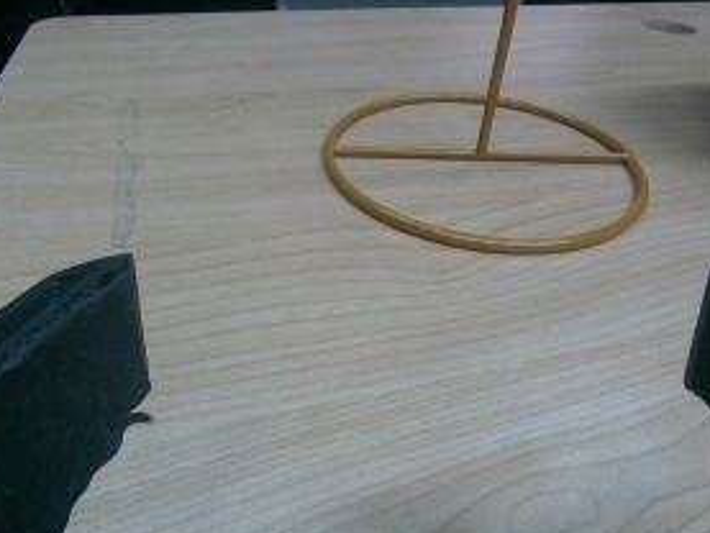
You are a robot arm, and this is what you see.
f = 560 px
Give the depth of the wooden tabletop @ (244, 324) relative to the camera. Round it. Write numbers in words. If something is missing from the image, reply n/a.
Nineteen centimetres
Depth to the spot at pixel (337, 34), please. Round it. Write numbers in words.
Forty-five centimetres
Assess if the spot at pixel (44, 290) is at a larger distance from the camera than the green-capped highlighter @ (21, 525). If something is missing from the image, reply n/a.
n/a
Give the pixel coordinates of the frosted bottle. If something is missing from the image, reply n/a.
n/a
